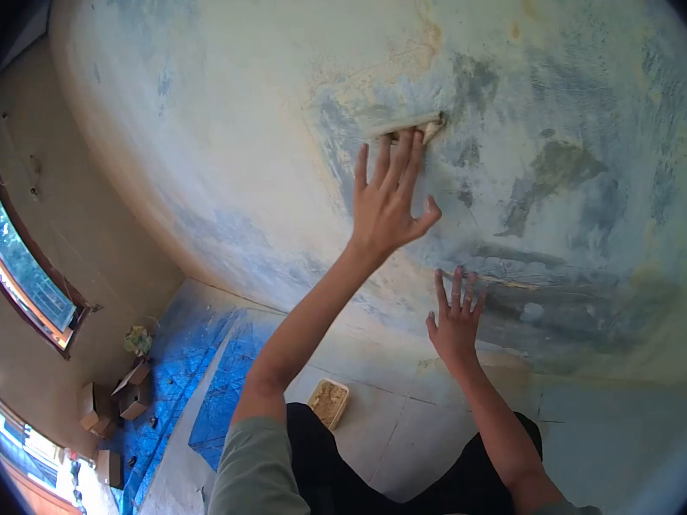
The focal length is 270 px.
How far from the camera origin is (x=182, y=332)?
1.378 metres

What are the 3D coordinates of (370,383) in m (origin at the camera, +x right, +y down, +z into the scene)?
(0.084, 0.400, 0.774)

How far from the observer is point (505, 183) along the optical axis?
27.4cm

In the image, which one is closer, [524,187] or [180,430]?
[524,187]

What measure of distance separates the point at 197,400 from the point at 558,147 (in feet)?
4.667

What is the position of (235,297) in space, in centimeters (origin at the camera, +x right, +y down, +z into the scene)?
(-60.3, 21.8, 137.9)

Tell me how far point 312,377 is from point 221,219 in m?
0.617

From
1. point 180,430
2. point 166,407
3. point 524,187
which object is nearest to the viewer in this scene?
point 524,187

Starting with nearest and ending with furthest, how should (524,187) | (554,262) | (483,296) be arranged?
(524,187) → (554,262) → (483,296)

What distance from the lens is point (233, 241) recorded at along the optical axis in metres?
0.836

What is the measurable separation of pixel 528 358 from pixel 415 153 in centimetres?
58.4

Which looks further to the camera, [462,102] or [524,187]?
[524,187]

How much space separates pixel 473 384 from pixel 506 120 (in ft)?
1.214

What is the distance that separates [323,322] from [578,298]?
1.414 ft

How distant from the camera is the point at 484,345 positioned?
0.563m

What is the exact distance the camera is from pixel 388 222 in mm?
326

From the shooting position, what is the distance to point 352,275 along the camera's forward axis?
346mm

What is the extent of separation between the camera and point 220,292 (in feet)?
4.907

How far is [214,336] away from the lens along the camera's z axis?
1233mm

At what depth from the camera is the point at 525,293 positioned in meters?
0.382

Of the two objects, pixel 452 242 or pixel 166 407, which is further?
pixel 166 407

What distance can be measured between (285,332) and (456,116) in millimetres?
340

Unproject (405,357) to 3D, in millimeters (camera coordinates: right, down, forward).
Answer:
(196, 320, 792)
